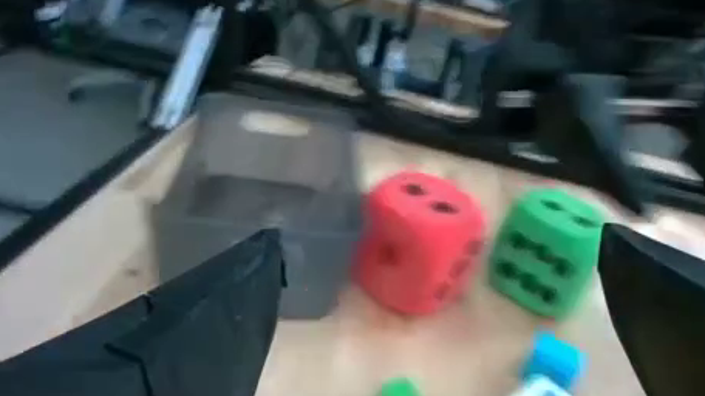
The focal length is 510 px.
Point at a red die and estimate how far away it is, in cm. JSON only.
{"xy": [425, 225], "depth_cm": 34.9}
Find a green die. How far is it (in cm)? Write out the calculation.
Position in the image: (546, 249)
Edges: (520, 303), (573, 198)
Size in pixels = √((573 - 520)² + (303 - 198)²) = 118 px
Actual size ≈ 9.8 cm
Depth = focal length · actual size / size in pixels = 510 · 9.8 / 118 = 42.4 cm
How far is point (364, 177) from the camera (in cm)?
54.5
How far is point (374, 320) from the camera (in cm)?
36.6
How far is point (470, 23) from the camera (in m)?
1.469
